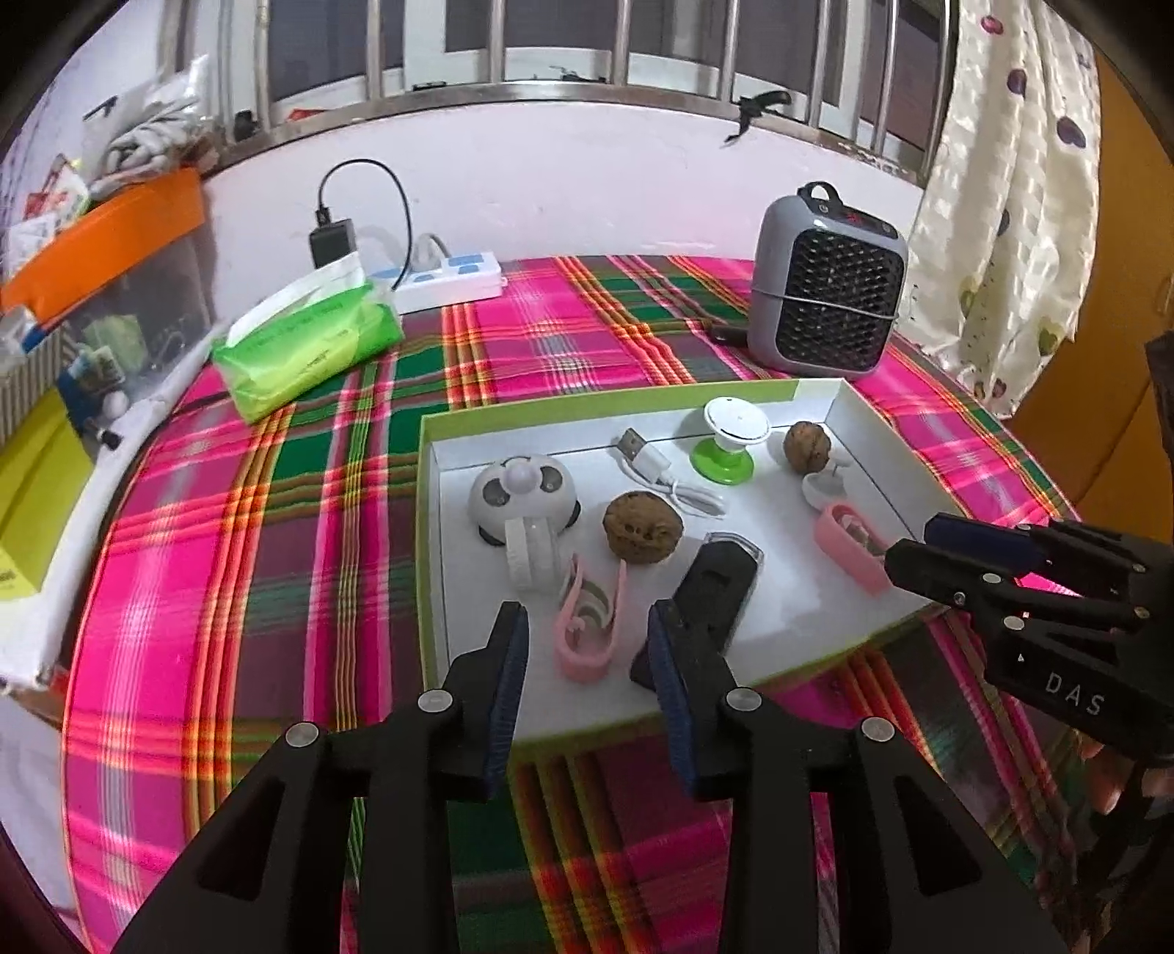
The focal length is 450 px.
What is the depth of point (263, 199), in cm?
33.5
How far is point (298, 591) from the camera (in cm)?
16.8
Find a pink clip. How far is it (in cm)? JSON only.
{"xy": [588, 617], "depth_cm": 15.5}
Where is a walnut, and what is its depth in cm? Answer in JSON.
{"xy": [642, 528], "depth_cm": 17.1}
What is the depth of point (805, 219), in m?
0.22
